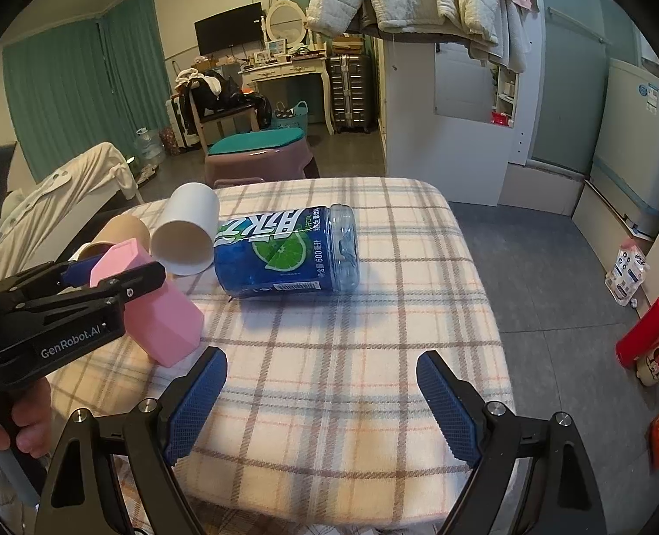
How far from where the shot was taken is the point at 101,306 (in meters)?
0.090

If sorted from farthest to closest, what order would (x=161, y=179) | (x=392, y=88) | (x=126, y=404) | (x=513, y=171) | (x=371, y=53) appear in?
(x=161, y=179) > (x=371, y=53) > (x=513, y=171) > (x=392, y=88) > (x=126, y=404)

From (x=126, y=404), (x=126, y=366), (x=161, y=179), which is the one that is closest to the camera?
(x=126, y=404)

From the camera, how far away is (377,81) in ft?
6.154

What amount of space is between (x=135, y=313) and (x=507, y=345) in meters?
0.895

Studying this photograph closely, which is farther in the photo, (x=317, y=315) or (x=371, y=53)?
(x=371, y=53)

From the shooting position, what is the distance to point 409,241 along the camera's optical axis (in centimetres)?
26.8

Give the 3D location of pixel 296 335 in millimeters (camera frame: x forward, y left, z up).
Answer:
(203, 26, -52)

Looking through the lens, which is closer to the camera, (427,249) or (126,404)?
(126,404)

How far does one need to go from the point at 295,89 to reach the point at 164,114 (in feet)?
5.846

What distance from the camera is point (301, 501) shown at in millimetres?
114

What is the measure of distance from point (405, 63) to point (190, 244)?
1050mm

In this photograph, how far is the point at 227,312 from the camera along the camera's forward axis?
22.4 centimetres

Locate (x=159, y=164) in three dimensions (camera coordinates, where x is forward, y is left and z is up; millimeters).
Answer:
(2275, 1790, 1117)

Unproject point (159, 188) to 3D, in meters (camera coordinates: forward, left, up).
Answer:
(1.790, 1.366, 0.658)

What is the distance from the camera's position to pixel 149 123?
2.513 m

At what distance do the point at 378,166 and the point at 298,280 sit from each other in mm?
1564

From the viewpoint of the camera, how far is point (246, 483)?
0.122m

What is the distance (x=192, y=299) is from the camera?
0.238 meters

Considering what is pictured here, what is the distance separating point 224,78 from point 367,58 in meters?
1.127

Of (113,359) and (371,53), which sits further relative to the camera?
(371,53)

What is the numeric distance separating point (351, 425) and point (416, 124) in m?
1.156

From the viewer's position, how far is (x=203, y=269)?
0.872 ft
